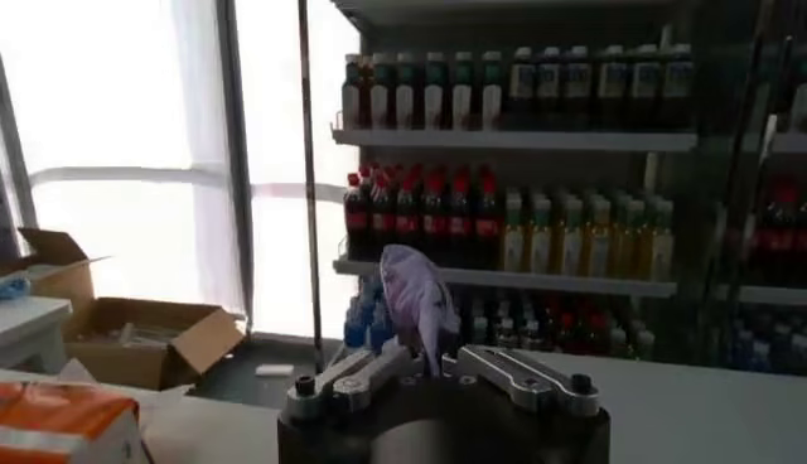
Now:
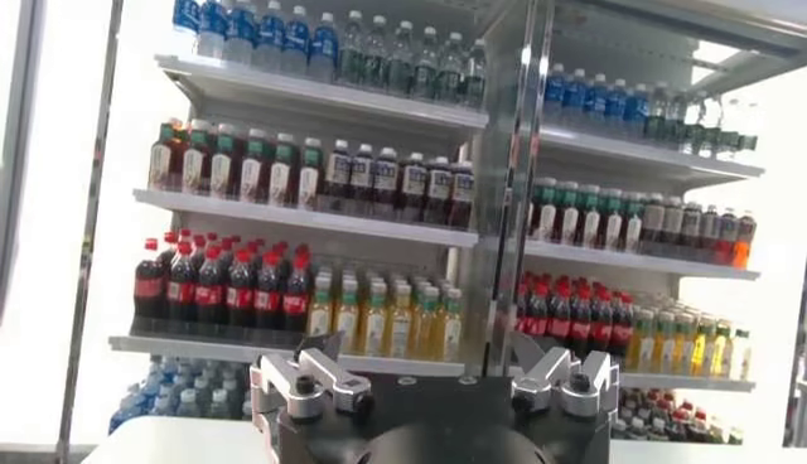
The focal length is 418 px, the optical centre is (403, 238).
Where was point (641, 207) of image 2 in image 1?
out of view
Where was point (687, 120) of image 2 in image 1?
out of view
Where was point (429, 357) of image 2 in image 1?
[633, 277]
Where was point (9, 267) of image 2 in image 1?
[246, 206]
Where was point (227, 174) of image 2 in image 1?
[411, 105]
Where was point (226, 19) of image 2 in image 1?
out of view
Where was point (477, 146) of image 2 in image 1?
[695, 21]
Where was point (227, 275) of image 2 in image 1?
[422, 203]
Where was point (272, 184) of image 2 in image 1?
[455, 109]
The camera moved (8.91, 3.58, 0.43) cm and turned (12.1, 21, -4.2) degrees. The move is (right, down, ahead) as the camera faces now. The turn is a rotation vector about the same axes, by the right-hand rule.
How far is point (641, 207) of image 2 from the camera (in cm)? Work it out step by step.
In image 1: out of view, so can't triangulate
Depth by eye ≈ 128.7 cm
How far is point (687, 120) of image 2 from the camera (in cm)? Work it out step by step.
In image 1: out of view, so can't triangulate
Depth by eye ≈ 136.5 cm
